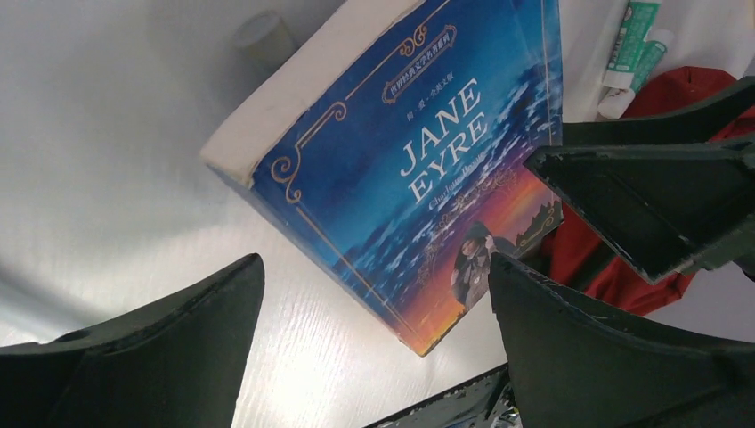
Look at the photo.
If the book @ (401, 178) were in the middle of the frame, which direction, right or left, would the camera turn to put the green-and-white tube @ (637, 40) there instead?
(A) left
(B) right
B
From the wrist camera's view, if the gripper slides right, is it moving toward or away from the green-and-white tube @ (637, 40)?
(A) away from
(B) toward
B
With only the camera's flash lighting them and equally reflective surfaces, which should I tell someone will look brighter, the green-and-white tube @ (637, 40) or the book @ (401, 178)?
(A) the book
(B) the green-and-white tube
A
